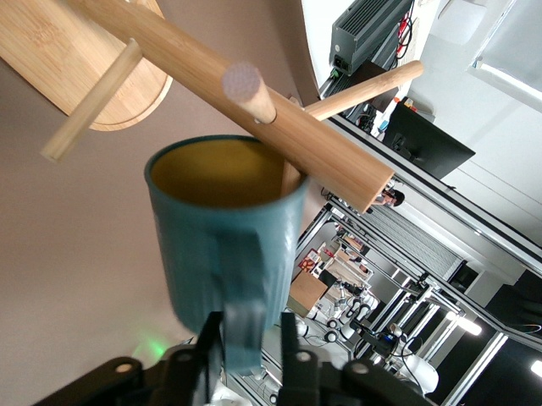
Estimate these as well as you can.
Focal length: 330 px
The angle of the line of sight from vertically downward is 74°.
